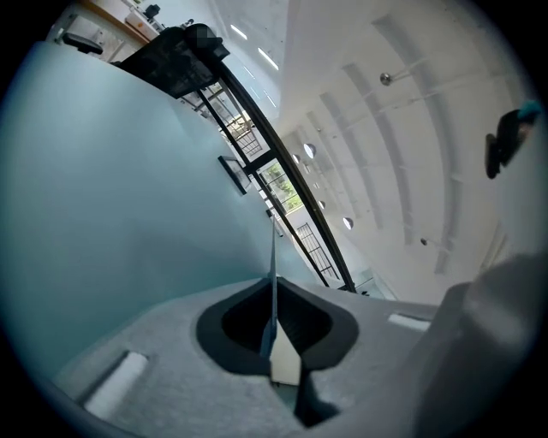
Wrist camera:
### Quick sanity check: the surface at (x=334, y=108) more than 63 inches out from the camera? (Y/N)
Y

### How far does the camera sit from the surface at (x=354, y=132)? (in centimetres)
292.3 centimetres

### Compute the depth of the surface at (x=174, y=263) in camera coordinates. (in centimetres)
10.7 centimetres

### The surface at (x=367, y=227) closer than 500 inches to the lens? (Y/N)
Y

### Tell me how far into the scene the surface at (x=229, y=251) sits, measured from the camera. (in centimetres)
20.4 centimetres

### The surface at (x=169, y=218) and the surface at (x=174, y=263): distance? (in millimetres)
54 millimetres

